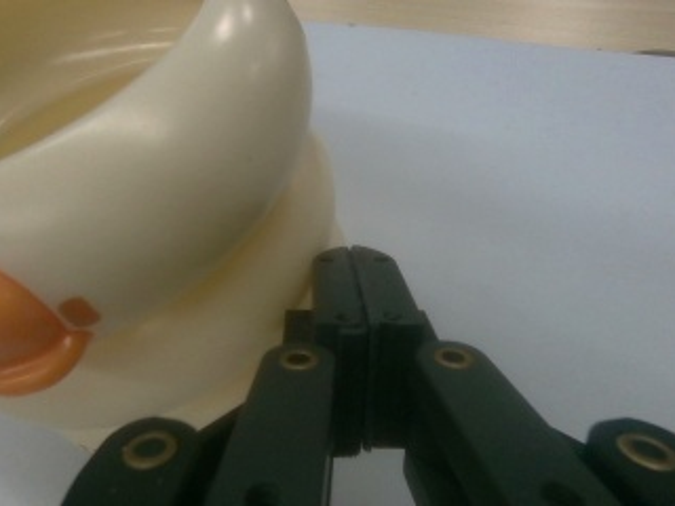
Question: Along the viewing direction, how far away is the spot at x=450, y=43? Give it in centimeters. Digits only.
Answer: 24

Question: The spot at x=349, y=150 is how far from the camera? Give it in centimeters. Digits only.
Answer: 20

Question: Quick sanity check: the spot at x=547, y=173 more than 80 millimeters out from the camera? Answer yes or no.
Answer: Yes

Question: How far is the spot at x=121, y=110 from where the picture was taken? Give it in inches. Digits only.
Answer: 2

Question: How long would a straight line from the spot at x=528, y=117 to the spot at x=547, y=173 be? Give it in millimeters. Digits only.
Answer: 34

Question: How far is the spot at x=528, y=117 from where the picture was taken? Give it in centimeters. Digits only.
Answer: 20

